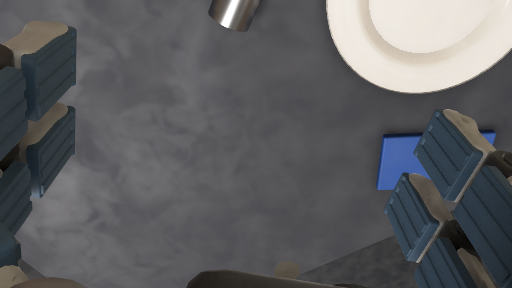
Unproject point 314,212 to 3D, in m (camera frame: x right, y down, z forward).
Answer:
(0.060, 0.070, 0.429)

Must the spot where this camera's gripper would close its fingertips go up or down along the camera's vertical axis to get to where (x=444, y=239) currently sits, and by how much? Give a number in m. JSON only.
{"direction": "down", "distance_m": 0.035}

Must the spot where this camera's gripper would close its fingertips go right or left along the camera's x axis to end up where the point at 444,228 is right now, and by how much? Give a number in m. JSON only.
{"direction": "right", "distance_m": 0.063}

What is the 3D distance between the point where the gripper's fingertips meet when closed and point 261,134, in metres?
0.23

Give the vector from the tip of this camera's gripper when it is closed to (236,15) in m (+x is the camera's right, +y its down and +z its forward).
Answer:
(-0.012, -0.084, 0.142)

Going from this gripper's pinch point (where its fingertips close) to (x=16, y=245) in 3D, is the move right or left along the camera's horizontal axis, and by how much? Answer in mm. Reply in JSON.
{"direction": "left", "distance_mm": 33}

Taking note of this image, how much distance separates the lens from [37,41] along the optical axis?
11.3 centimetres

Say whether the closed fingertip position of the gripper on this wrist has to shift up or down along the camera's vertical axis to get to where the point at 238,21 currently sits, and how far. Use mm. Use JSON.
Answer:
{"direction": "up", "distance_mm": 81}

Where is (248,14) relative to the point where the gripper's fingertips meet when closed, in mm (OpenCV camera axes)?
(-3, -86, 145)

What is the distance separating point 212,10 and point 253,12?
1.14 inches

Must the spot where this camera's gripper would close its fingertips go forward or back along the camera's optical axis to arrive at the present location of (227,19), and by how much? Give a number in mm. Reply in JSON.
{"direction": "forward", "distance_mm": 143}

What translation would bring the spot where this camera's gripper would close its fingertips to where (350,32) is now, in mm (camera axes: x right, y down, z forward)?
(74, -80, 169)

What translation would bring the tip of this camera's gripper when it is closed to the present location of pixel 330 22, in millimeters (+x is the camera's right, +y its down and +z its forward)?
(58, -86, 165)

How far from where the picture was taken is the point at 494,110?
369mm

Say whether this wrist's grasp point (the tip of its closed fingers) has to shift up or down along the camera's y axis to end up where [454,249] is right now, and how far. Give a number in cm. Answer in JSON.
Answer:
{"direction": "down", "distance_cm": 3.7}

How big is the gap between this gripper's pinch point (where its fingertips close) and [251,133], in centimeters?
22.9

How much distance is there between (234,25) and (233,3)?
0.01 metres

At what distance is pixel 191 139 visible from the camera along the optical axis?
38.1 centimetres

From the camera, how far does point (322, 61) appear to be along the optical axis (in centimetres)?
34.3

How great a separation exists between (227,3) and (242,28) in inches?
0.82
